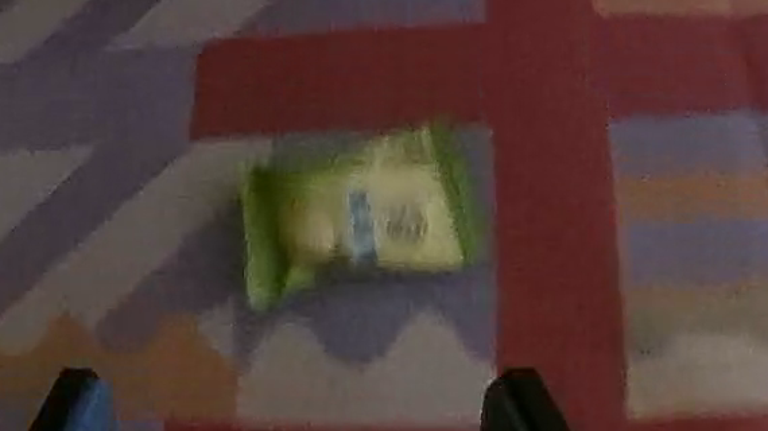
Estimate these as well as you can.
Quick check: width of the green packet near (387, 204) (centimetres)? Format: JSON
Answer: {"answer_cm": 2.5}
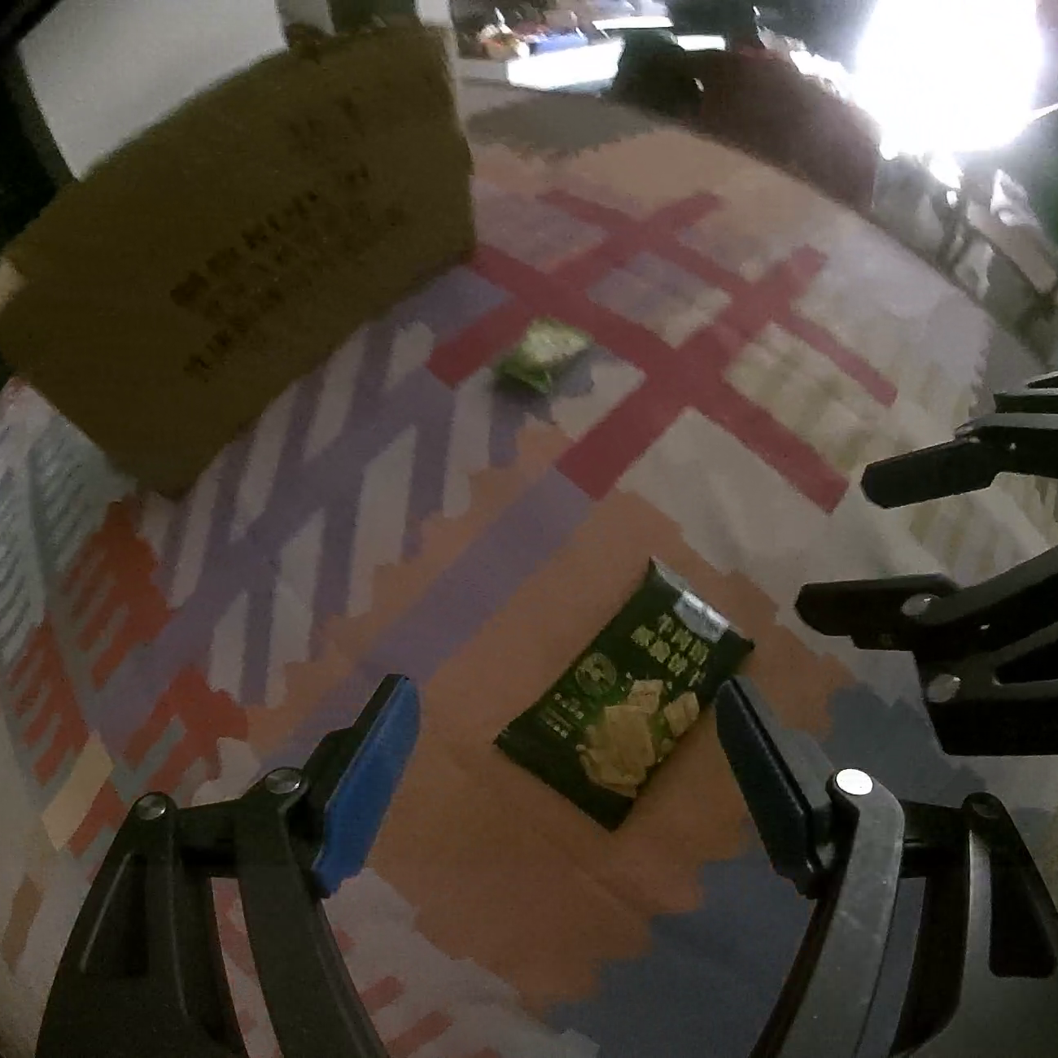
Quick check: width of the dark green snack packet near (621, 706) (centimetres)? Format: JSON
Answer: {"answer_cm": 4.6}
